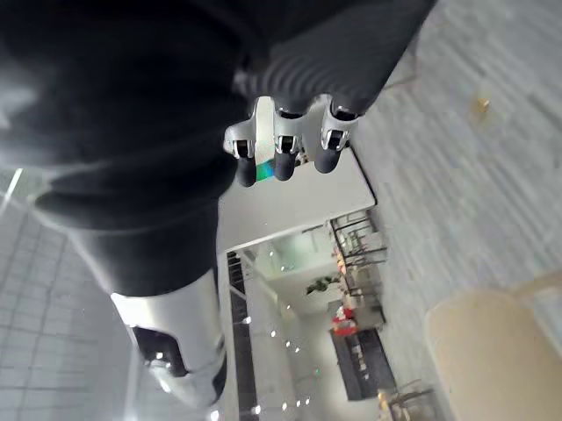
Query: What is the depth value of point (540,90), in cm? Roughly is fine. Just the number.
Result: 95
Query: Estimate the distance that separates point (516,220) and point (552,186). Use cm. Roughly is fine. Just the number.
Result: 33
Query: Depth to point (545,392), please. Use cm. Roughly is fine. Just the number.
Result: 44
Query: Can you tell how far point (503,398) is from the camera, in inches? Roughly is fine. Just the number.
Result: 19
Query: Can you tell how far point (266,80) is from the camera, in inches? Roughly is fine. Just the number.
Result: 3
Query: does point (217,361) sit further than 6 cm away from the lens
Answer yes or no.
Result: Yes.
